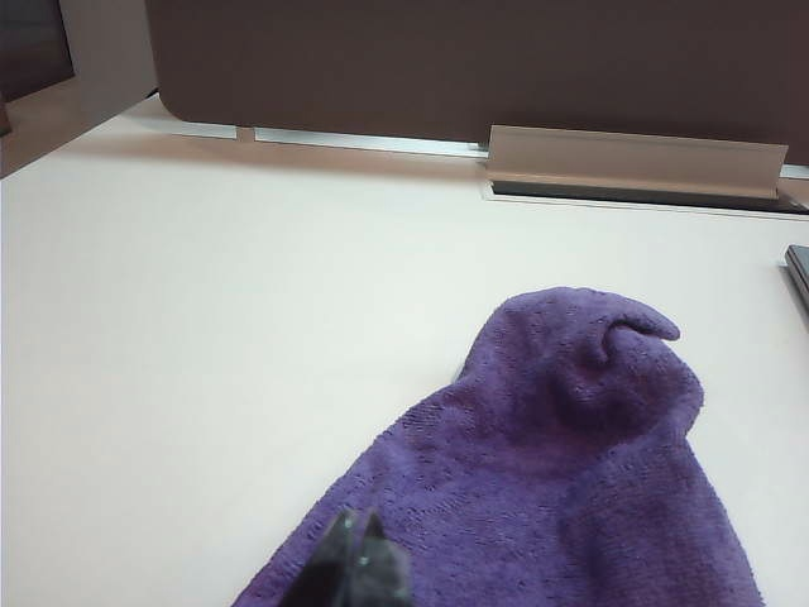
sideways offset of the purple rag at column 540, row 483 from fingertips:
right by 2.7 in
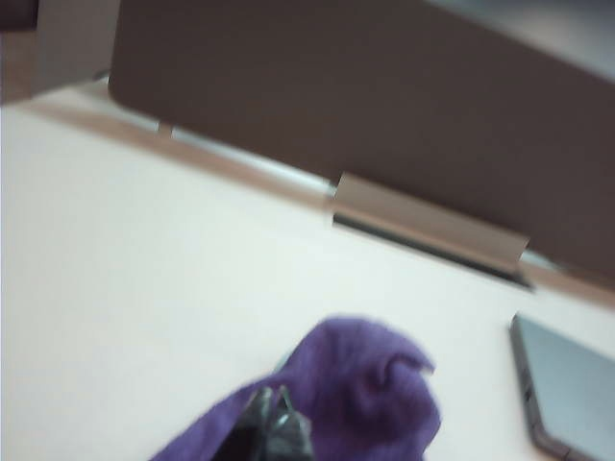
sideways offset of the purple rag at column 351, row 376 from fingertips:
right by 1.4 in
